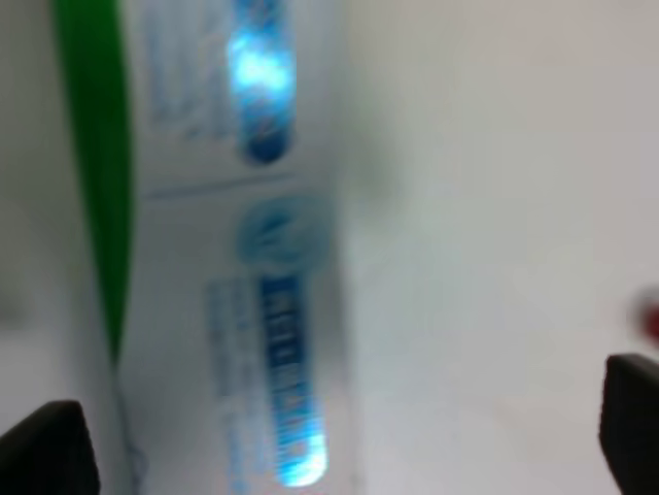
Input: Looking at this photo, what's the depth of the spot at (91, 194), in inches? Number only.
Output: 5.0
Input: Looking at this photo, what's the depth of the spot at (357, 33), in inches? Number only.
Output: 5.5
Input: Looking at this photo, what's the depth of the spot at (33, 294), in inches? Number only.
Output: 5.1
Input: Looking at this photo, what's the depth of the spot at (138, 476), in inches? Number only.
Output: 5.6
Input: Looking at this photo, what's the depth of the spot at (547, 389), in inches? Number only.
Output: 6.9
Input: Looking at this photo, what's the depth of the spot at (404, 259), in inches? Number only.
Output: 6.1
